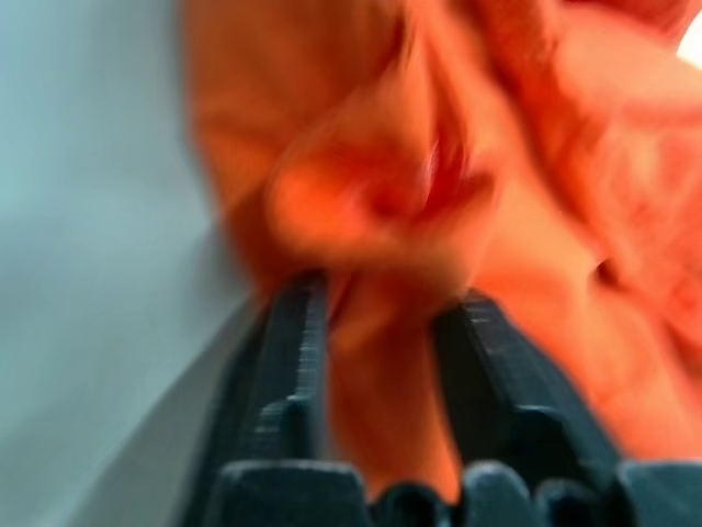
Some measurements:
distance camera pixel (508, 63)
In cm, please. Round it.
13cm
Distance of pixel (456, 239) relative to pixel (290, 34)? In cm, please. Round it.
7cm
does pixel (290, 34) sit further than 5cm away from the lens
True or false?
True
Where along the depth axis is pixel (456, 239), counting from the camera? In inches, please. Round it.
3in
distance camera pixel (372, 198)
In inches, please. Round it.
4in
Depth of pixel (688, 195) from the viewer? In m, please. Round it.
0.14m
